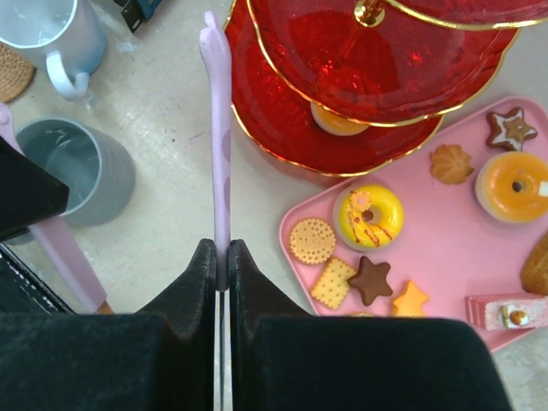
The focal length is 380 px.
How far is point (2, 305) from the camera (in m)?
0.40
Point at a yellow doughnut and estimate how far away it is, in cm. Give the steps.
Pixel: (367, 211)
Opposite edges: (333, 217), (403, 217)
Span in pixels = 403 - 333 = 70 px
True span: about 6.6 cm
Depth = focal length * true span / span in pixels = 380 * 6.6 / 70 = 35.8 cm
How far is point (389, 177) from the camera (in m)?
0.39
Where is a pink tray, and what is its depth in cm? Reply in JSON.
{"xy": [459, 252], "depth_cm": 38.9}
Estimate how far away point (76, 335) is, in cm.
3.3
